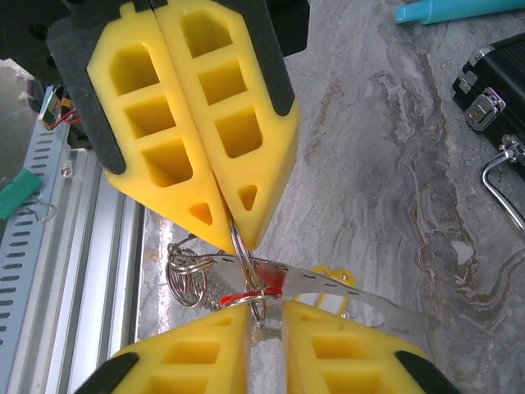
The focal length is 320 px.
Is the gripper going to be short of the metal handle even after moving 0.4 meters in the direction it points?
nope

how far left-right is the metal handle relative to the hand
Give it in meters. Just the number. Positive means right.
+0.227

